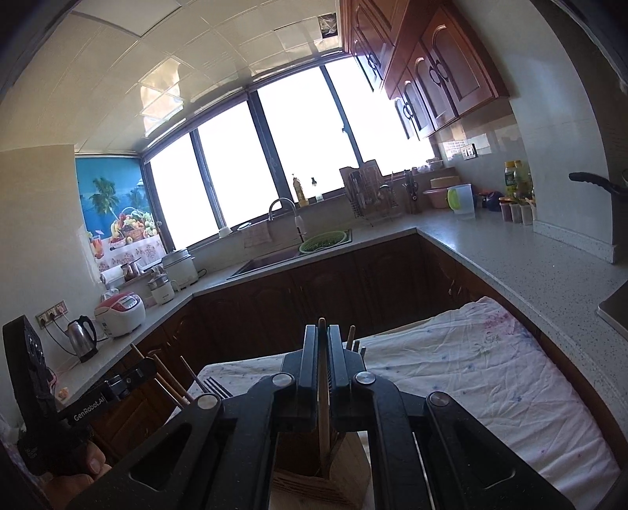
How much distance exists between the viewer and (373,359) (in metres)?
0.449

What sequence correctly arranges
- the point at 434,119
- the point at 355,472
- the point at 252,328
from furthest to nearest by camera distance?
the point at 252,328
the point at 434,119
the point at 355,472

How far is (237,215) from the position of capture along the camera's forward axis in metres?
2.037

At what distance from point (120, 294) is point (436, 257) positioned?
5.422ft

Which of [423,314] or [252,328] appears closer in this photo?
[423,314]

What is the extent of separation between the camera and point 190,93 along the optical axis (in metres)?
1.396

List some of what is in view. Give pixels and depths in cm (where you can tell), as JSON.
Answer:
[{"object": "kettle", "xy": [83, 337]}, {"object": "fork", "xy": [214, 387], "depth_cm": 50.8}, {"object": "grey countertop", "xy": [510, 255], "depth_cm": 50.8}]

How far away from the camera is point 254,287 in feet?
4.491

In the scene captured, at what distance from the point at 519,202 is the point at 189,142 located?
8.240ft

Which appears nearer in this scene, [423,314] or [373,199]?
[423,314]

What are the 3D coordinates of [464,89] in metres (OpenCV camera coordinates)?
(0.542, -0.671, 0.586)

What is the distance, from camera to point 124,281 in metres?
1.398

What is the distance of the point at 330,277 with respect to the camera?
4.263 feet

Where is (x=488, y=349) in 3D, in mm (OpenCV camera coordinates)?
(305, 144, 339)

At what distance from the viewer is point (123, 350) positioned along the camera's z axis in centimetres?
81.3

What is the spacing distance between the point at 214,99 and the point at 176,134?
1.683 feet

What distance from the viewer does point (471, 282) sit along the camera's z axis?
0.614 meters

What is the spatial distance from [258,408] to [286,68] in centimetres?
228.6
